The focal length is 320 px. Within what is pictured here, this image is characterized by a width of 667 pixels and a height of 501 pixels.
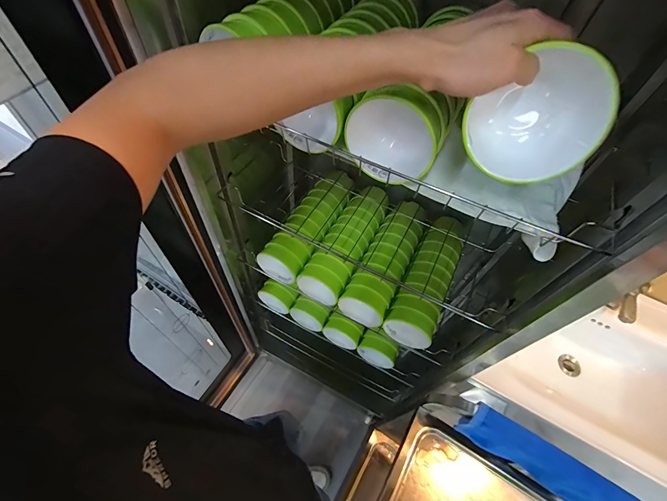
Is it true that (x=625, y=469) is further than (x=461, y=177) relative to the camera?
Yes

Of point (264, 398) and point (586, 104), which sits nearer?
point (586, 104)

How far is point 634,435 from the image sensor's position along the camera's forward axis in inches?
30.45

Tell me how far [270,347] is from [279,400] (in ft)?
0.734

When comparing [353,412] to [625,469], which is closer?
[625,469]

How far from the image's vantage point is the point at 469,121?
1.099 feet

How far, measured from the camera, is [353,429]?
1.286m

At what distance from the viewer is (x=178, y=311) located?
2.311 feet

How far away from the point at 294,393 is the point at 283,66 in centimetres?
129.2

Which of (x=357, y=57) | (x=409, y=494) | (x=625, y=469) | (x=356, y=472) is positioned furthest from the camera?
(x=356, y=472)

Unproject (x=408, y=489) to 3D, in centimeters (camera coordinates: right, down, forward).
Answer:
(14.5, 46.3, 62.2)

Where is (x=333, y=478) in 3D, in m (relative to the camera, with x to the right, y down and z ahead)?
(-0.003, 0.856, 1.203)

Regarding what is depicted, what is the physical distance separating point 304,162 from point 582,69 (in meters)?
0.714

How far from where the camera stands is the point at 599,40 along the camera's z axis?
53.3 centimetres

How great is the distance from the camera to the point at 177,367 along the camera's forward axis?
81.1 cm

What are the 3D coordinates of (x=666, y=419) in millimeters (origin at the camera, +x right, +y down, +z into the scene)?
(778, 394, 750)

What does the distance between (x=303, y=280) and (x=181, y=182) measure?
35.1 cm

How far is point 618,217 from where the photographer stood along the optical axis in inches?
13.47

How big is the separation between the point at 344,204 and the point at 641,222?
0.625m

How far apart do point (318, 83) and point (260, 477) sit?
0.372m

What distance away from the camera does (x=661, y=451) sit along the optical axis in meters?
0.732

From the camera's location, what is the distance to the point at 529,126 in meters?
0.315

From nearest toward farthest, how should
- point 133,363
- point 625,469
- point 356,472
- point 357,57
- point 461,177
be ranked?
point 357,57 → point 133,363 → point 461,177 → point 625,469 → point 356,472
